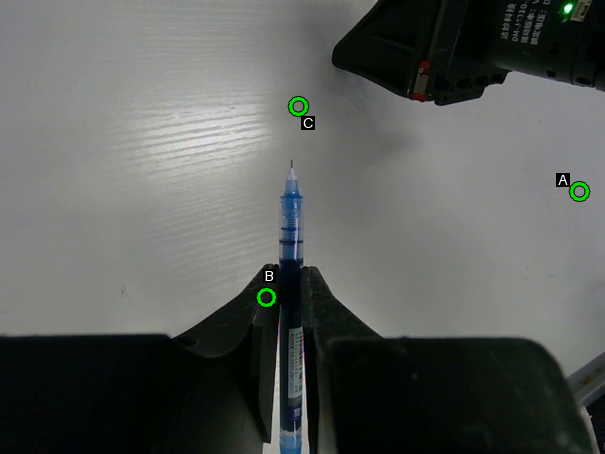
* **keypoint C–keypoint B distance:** 17.3 cm
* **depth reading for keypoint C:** 24.6 cm
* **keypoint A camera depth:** 36.9 cm
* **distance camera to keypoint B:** 10.6 cm
